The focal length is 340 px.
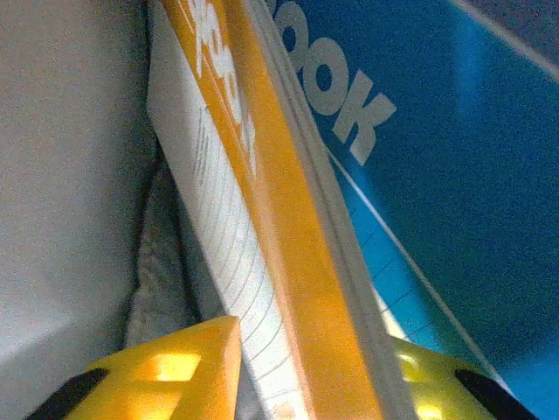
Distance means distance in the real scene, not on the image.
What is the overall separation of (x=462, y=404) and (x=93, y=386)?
0.062 meters

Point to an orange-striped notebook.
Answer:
(262, 219)

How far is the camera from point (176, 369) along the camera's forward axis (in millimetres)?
73

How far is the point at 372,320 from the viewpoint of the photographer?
64mm

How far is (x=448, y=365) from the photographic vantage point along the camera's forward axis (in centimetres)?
6.6

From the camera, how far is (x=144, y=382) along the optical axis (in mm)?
60

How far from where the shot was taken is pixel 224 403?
0.237 ft

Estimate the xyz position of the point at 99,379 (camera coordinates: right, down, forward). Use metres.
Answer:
(-0.032, 0.030, 0.061)

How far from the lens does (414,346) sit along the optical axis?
0.239 ft

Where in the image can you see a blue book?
(454,149)

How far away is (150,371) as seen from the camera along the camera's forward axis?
0.069 m

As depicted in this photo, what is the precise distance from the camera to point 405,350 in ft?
0.236

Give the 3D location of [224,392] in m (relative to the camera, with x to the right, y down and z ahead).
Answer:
(-0.011, 0.038, 0.071)

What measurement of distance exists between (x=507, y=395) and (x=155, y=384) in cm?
6.0
